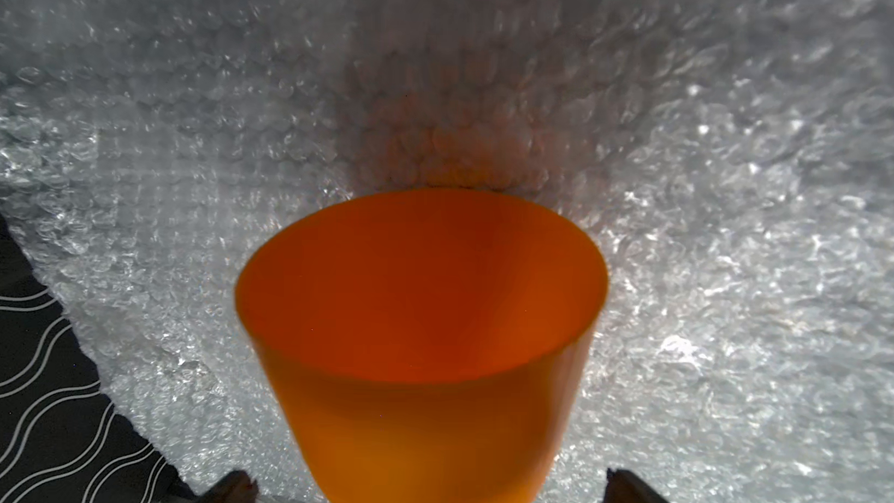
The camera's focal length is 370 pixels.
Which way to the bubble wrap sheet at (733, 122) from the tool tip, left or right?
In the photo, the bubble wrap sheet at (733, 122) is found to the right of the gripper.
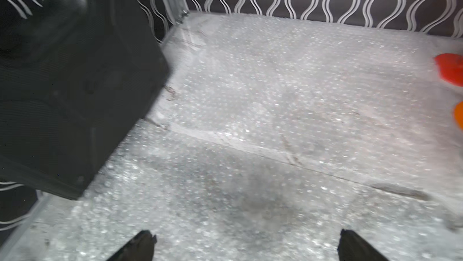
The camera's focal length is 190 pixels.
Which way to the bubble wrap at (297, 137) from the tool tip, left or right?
In the photo, the bubble wrap at (297, 137) is found to the right of the gripper.
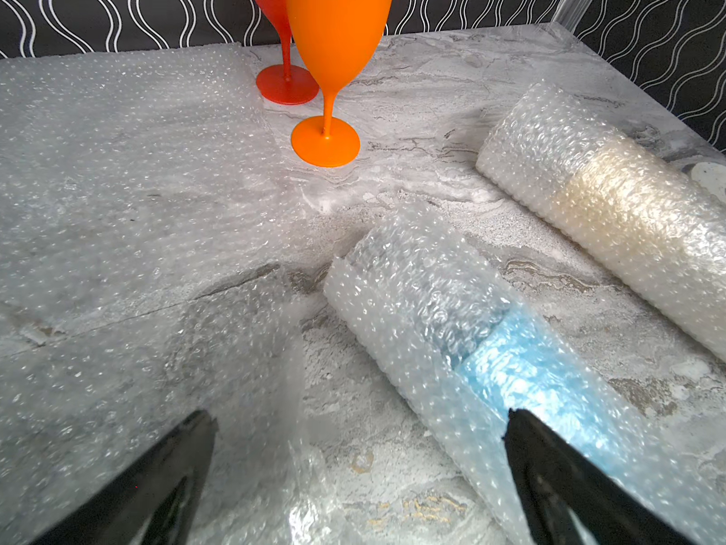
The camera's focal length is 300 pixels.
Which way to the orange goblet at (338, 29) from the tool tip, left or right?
In the photo, the orange goblet at (338, 29) is found to the left of the gripper.
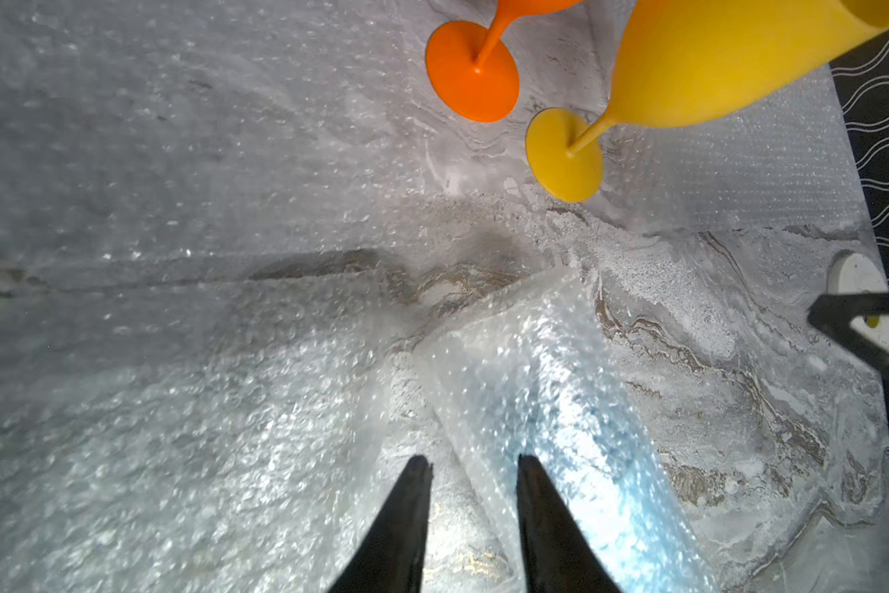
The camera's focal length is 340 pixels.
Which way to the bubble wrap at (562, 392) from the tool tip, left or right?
In the photo, the bubble wrap at (562, 392) is found to the right of the gripper.
